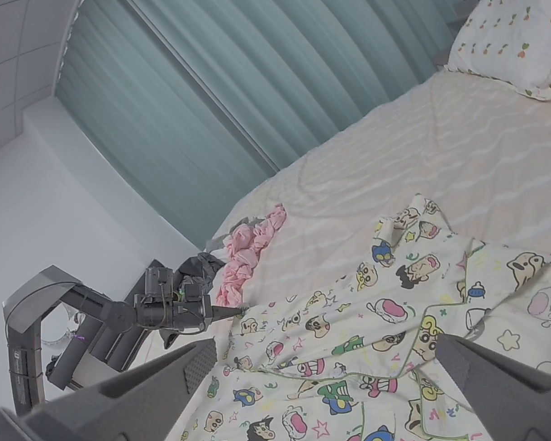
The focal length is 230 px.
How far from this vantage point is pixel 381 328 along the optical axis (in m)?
0.25

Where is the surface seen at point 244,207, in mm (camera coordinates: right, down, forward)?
(-199, -85, 1511)

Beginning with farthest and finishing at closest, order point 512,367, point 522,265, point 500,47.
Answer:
point 500,47, point 522,265, point 512,367

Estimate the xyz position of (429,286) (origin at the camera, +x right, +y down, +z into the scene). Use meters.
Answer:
(0.185, 0.082, 0.239)

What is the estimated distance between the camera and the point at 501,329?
0.479 ft

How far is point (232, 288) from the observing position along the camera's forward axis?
662 mm

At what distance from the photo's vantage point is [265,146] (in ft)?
5.68

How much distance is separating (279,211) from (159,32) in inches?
67.18

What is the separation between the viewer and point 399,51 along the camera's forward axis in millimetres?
1052

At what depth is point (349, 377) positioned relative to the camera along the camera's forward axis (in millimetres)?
237

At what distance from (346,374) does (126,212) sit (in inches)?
111.02

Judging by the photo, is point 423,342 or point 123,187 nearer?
point 423,342

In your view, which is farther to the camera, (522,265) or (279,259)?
(279,259)

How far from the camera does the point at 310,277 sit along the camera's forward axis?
1.494ft

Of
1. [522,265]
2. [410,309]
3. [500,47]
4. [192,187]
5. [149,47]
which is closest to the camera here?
[522,265]

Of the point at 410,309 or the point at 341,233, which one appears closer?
the point at 410,309

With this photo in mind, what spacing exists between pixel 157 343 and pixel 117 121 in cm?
208.4

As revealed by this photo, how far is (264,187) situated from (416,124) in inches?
39.70

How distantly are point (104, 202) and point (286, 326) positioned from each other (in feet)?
8.85

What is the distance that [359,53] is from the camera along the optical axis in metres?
1.13

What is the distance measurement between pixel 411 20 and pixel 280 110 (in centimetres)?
101.6

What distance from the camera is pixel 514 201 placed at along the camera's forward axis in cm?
21.8

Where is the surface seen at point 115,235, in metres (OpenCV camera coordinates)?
(-1.737, 0.148, 2.325)
